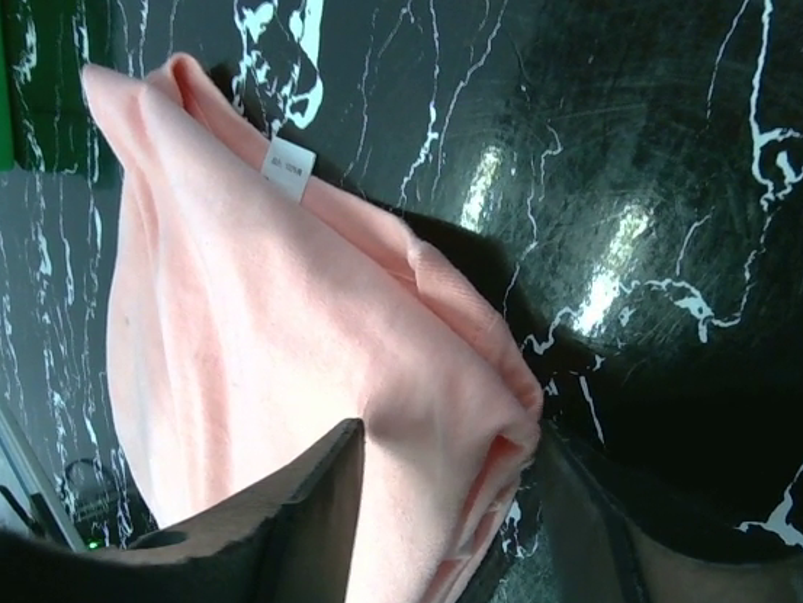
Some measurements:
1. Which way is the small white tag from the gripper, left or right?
Hmm, left.
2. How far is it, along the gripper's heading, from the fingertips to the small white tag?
About 97 mm, forward only.
